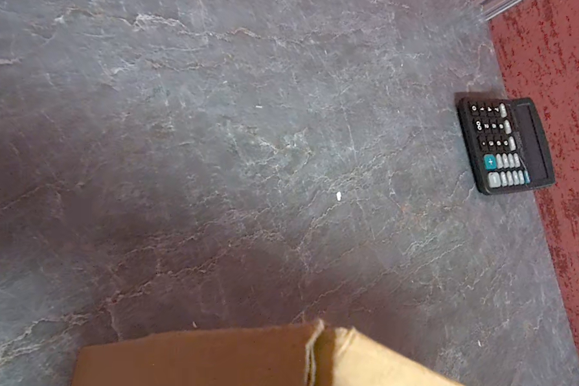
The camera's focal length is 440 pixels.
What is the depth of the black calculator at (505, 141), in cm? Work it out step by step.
Physical size ≈ 11.7 cm
Edges: (495, 98), (518, 190)
Size in the image = √((518 − 495)² + (190 − 98)²) = 95 px
Depth = focal length × physical size / size in the image = 440 × 11.7 / 95 = 54.2 cm
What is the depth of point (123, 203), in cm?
24.7
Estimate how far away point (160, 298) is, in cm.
24.9
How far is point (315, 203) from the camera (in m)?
0.35
